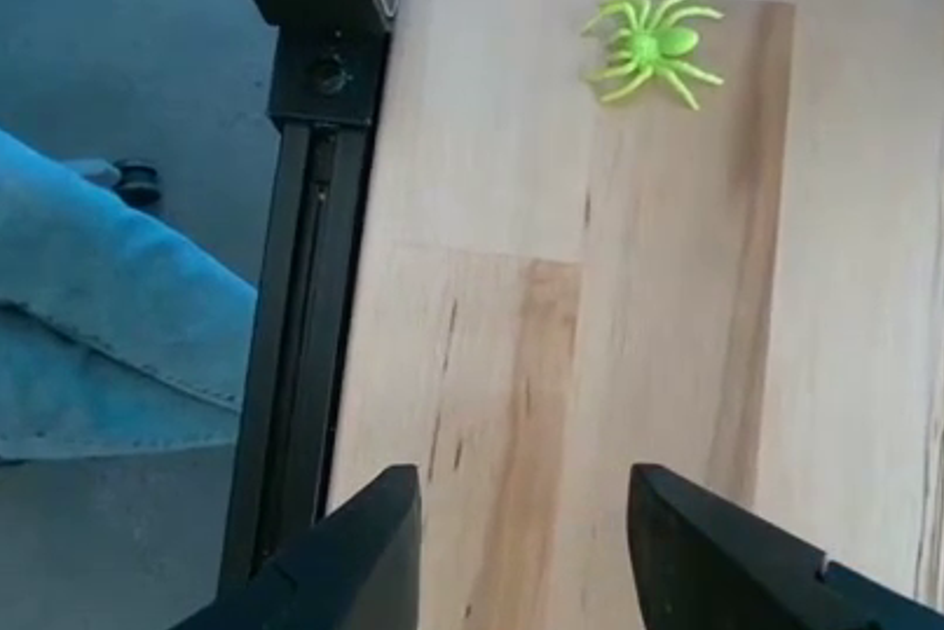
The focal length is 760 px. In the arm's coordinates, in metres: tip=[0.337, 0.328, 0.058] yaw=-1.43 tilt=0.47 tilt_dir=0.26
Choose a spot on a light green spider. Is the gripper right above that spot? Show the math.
Light green spider: at (650, 40)
Going straight down, the gripper lands at: (531, 480)
Error right in the image ≈ 0.029 m
Error up in the image ≈ 0.102 m
Image right, in the arm's axes = (cos(yaw), sin(yaw)) = (cos(-1.43), sin(-1.43)) = (0.140, -0.990)
Image up, in the arm's axes = (-sin(yaw), cos(yaw)) = (0.990, 0.140)
Move = error right × image right + error up × image up = 0.029 × (0.140, -0.990) + 0.102 × (0.990, 0.140) = (0.105, -0.014) m
Target = tip + move = (0.337, 0.328) + (0.105, -0.014) = (0.442, 0.314) m
Distance to move = √(0.105² + (-0.014)²) = 0.106 m
Lined up (within 0.02 m)? 0.106 ≥ 0.02, so no
